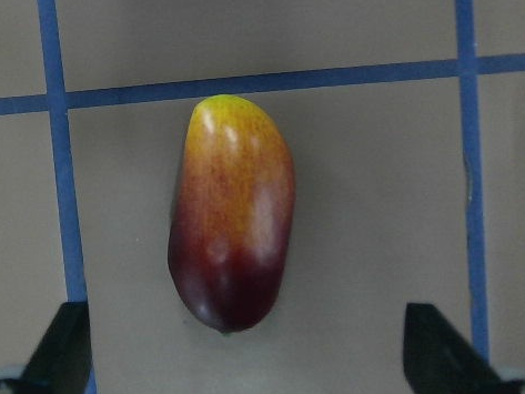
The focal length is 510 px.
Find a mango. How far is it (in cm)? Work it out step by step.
Position in the image: (232, 214)
Edges: (214, 327), (251, 102)
Apparent span = √((251 − 214)² + (327 − 102)²) = 228 px
Physical span ≈ 11.2 cm
Depth = focal length × physical span / apparent span = 510 × 11.2 / 228 = 25.1 cm
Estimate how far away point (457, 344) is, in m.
0.121
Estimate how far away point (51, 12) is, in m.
0.285
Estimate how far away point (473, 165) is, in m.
0.288
